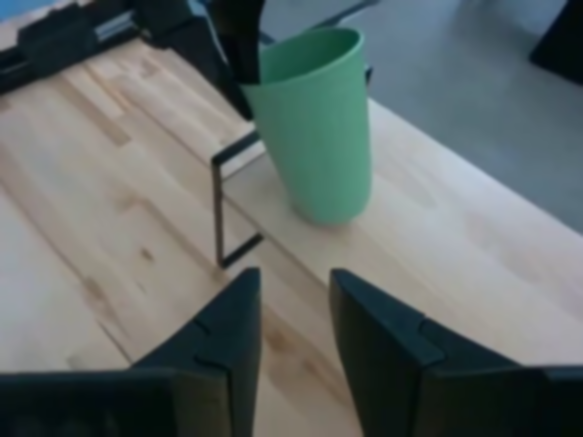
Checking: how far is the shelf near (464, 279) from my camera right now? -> 0.309 metres
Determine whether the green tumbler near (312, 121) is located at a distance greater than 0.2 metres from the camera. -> Yes
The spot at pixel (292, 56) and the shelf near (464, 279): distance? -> 0.211 metres
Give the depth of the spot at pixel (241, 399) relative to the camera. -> 0.063 metres
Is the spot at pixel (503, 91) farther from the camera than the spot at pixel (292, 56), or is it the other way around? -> The spot at pixel (503, 91)
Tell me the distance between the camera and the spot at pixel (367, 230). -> 0.325 metres
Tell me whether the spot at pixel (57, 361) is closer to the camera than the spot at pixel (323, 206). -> No
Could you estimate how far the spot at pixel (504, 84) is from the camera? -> 2.118 metres
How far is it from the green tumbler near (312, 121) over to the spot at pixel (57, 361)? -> 0.344 metres
